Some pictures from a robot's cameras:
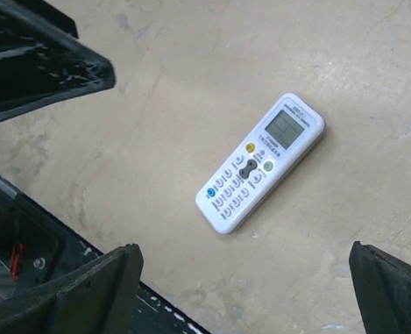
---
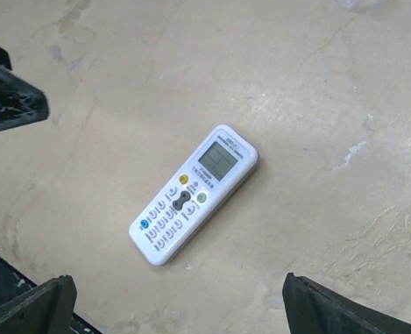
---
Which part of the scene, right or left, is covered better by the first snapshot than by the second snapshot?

Left

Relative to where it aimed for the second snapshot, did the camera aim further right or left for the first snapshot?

Left

